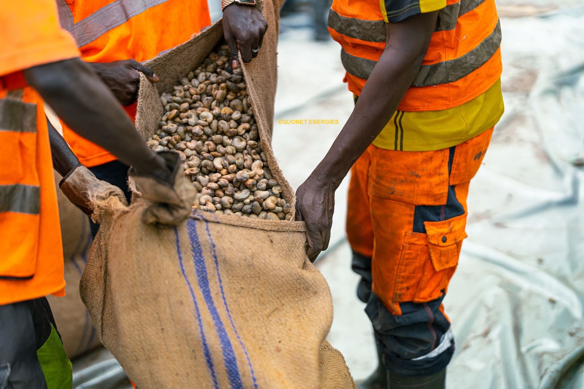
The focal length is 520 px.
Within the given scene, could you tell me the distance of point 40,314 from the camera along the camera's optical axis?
1.20 meters

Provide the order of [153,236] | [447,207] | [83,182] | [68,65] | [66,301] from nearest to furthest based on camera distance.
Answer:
[68,65], [153,236], [83,182], [447,207], [66,301]

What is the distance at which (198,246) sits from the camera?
1.07 meters

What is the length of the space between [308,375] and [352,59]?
0.88 meters

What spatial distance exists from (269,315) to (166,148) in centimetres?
56

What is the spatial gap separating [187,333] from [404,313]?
0.85 m

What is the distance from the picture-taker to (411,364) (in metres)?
1.73

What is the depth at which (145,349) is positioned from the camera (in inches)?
41.6

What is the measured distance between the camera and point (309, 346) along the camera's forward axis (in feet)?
3.56

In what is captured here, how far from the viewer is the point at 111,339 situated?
1.15 metres

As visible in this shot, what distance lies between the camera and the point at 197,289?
3.47 feet

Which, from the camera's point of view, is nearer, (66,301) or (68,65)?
(68,65)

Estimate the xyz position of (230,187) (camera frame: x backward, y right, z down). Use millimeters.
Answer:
(-1311, -155, -19)

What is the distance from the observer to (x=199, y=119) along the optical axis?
1.46 metres

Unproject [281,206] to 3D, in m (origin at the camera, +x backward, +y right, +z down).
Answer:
(-1.30, -0.03, 0.03)

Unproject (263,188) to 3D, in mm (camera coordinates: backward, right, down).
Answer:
(-1312, -72, -15)

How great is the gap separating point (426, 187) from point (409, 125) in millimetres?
191

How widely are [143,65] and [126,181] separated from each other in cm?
39

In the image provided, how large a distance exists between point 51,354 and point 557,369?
1737 mm

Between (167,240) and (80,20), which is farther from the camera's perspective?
(80,20)

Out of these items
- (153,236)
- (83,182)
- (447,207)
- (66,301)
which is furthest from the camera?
(66,301)

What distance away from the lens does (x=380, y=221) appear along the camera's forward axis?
162 cm

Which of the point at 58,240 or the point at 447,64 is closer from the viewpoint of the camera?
the point at 58,240
